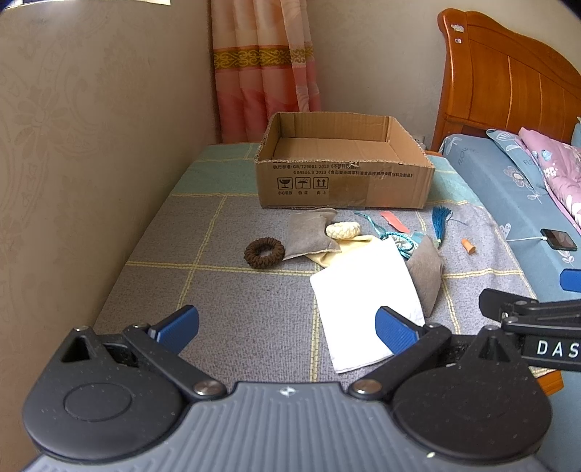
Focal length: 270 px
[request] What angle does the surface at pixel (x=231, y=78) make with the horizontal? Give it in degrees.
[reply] 83 deg
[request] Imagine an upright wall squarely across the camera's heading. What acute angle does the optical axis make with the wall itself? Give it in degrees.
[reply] 48 deg
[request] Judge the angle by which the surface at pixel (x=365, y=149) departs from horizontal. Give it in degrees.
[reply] 0 deg
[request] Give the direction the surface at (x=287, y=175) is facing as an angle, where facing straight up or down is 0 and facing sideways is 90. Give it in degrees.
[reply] 88 deg
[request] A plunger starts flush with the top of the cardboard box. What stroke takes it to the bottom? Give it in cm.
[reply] 6.4 cm
